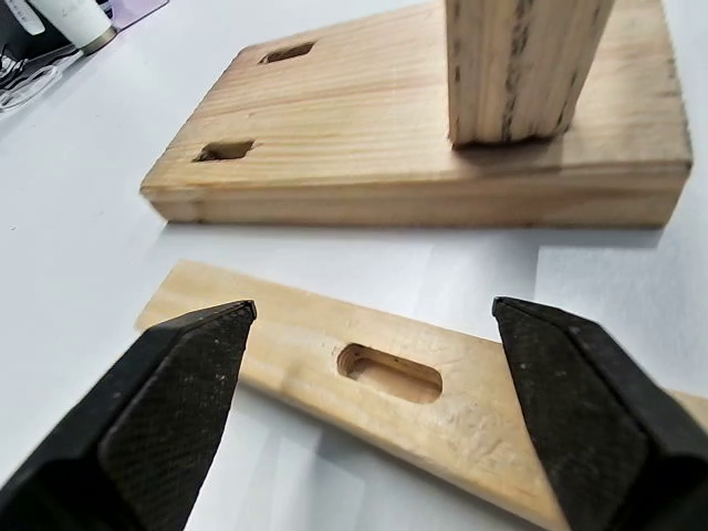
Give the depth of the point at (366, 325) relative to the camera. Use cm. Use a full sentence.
The point at (366, 325) appears at a camera distance of 11.6 centimeters.
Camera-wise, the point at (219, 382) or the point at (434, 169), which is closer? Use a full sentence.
In the comparison between the point at (219, 382) and the point at (434, 169), the closer to the camera is the point at (219, 382).
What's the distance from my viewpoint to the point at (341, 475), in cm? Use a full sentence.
Relative to the camera, the point at (341, 475) sits at a depth of 11.0 centimeters.
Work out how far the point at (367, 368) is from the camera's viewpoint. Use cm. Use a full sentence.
From where the picture was taken, the point at (367, 368) is about 11.7 centimeters away.
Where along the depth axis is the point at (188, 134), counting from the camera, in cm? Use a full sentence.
In this image, the depth of the point at (188, 134) is roughly 22.2 centimeters.
